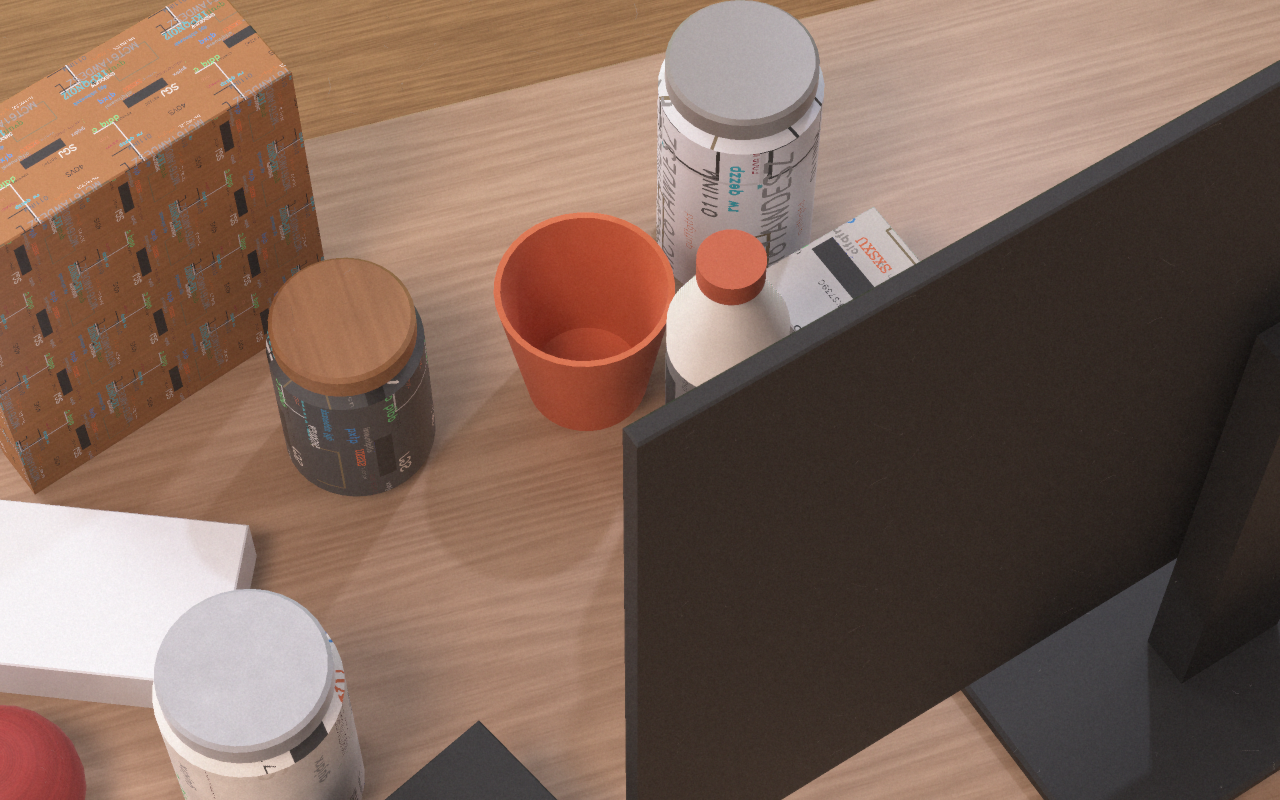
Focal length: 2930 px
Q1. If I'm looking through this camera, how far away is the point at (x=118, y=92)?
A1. The depth of the point at (x=118, y=92) is 125 centimetres.

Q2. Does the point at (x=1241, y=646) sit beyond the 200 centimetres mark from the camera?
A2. No.

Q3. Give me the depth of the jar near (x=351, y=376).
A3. The camera sees the jar near (x=351, y=376) at a depth of 128 centimetres.

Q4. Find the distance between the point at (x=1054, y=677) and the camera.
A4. The range from the camera to the point at (x=1054, y=677) is 132 centimetres.

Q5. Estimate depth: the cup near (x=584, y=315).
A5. In camera coordinates, the cup near (x=584, y=315) has a depth of 141 centimetres.

